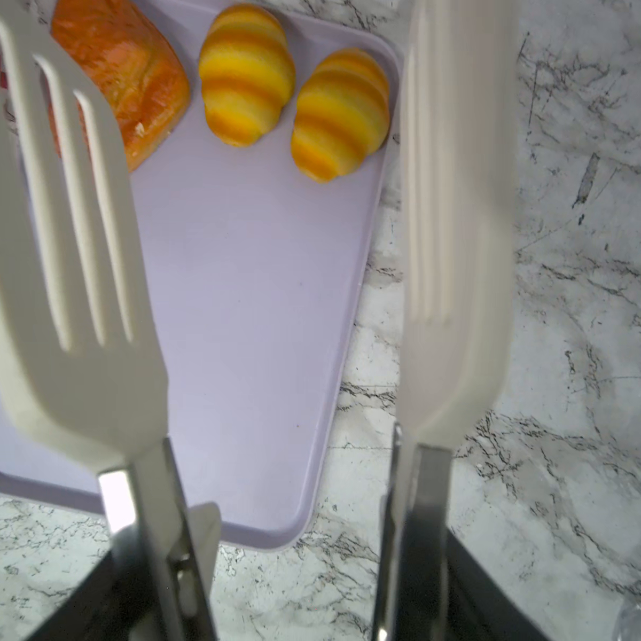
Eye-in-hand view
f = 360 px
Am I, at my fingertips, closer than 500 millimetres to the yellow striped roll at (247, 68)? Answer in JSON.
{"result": true}

